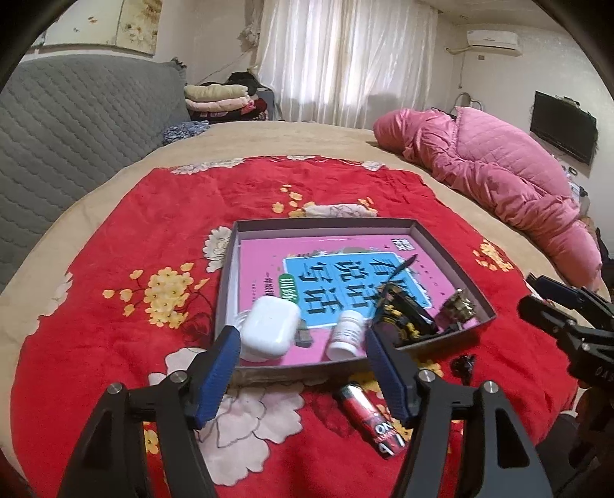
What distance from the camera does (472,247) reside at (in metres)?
0.393

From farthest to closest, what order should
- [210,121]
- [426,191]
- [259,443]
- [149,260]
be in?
[210,121]
[426,191]
[149,260]
[259,443]

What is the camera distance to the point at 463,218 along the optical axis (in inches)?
20.06

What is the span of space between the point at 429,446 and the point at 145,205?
0.545 m

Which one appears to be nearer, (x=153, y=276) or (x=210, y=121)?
(x=153, y=276)

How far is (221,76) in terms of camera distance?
1800 millimetres

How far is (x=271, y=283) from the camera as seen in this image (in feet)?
0.904

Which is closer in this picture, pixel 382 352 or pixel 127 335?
pixel 382 352

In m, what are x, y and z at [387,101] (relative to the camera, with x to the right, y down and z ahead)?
(1.038, -2.091, 2.271)

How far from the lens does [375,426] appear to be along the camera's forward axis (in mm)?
155

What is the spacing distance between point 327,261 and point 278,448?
23.2cm

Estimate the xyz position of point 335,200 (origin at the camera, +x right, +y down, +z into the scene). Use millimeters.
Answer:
(62, -135, 456)

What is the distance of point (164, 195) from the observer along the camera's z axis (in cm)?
43.6

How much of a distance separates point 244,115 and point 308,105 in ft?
3.810

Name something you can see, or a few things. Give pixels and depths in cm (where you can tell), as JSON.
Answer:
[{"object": "pink quilt", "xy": [499, 176]}, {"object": "red lighter", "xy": [370, 421], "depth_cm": 15.9}, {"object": "small white bottle", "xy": [345, 335], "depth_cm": 19.4}, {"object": "white earbud case", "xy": [270, 331], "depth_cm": 18.0}, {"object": "grey tray", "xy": [326, 224], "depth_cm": 35.6}]

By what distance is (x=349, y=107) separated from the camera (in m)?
2.282

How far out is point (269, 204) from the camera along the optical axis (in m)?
0.407

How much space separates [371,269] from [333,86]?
273.9 cm
